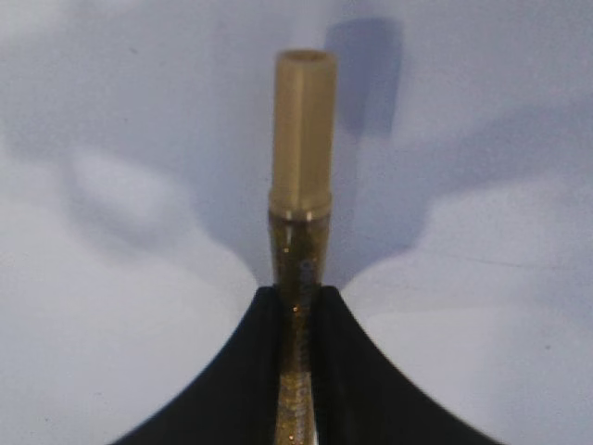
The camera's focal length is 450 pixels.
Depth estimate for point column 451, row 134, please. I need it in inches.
4.0 inches.
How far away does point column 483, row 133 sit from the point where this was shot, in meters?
0.101 meters.
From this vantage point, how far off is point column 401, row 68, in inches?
3.8 inches.
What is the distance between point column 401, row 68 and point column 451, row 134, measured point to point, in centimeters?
1.9 centimeters.
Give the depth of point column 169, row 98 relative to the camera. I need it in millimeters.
103 millimeters.
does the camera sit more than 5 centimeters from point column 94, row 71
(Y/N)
Y.
